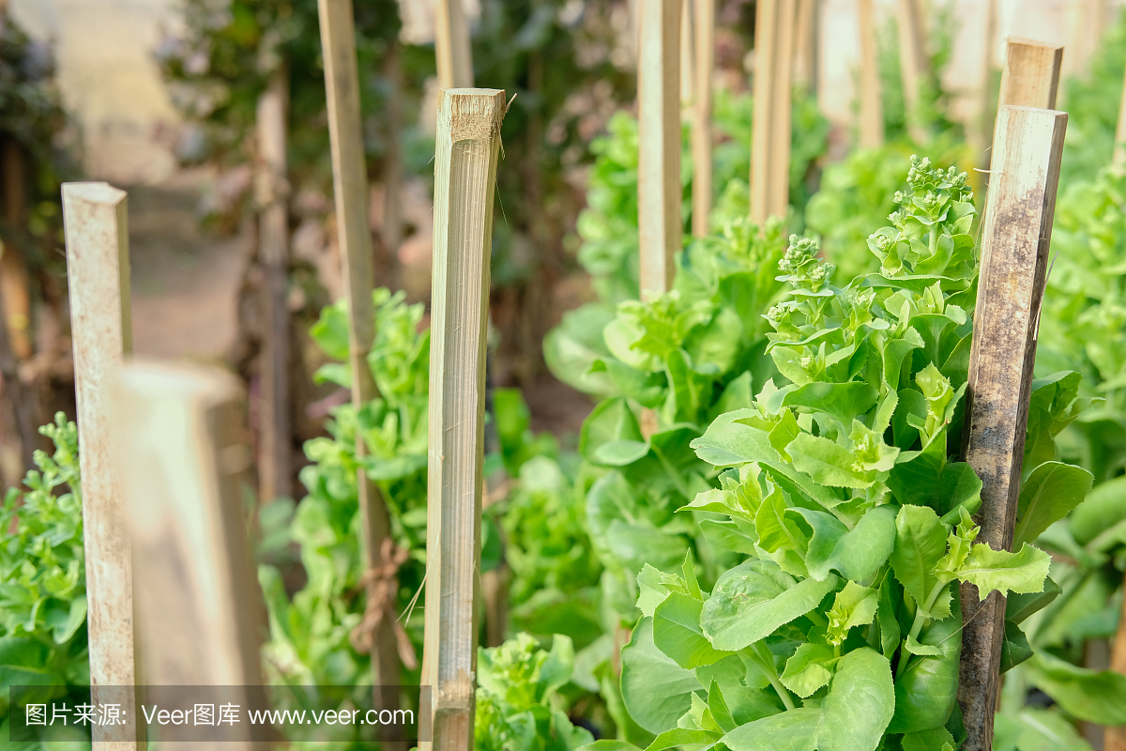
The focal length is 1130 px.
**Question:** Estimate the depth separation of the brown twine tied on stake @ 383,605 relative to the serrated green leaf @ 756,604. Tell me briefly.
**Answer:** My estimate is 0.269 meters.

**Question:** Give me the range from the camera to the spot at pixel 1090,246. Tell me briefly.
**Answer:** It's roughly 0.833 meters from the lens.

**Question:** Work out how far the spot at pixel 724,340 is from the camera's viewpoint. Tell me briefly.
**Answer:** 0.677 meters from the camera.

**Question:** Depth estimate for the spot at pixel 935,357, please. Tell me briefly.
**Answer:** Estimated at 0.536 meters.

**Question:** what depth is the spot at pixel 978,462 at
Tell me briefly.
**Answer:** 0.520 meters.

